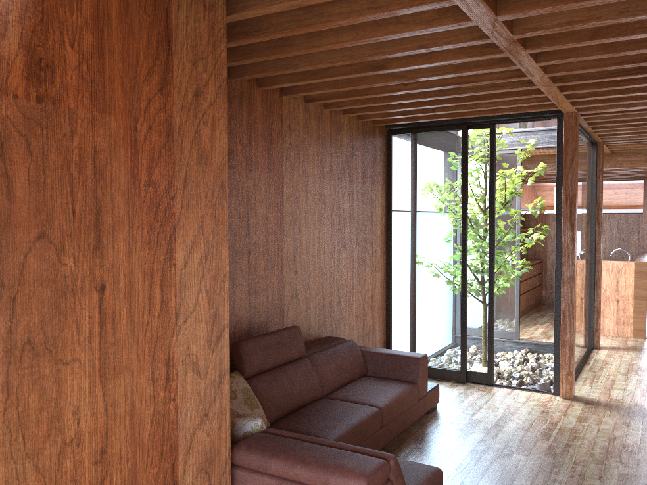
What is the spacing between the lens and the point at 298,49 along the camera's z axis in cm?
291

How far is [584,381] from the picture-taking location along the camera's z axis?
203 inches

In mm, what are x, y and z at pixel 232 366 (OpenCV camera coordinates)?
(-555, 756, 3567)

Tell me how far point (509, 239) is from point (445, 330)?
1.16 m

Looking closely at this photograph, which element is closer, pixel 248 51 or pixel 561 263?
pixel 248 51

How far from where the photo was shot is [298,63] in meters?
3.25

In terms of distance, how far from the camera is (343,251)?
4.74m

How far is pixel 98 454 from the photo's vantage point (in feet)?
5.70

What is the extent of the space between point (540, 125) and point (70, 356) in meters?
6.21

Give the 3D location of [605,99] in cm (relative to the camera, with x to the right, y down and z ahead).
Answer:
(206, -104, 421)

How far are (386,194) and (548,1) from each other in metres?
3.18

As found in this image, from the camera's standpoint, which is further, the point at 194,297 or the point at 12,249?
the point at 194,297

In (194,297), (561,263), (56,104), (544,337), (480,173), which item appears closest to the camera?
(56,104)

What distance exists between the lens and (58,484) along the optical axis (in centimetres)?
162

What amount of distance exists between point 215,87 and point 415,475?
1.85 meters

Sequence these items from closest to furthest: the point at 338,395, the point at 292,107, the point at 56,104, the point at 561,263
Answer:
the point at 56,104, the point at 338,395, the point at 292,107, the point at 561,263

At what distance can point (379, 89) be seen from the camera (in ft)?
12.8

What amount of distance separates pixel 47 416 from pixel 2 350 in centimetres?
23

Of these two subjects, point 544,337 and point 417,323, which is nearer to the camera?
point 417,323

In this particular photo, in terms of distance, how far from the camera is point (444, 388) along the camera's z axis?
497 centimetres

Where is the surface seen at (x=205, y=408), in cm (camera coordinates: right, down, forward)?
(-43, 60, 213)

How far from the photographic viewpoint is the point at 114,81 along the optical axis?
176 cm

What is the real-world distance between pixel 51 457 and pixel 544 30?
8.22 feet
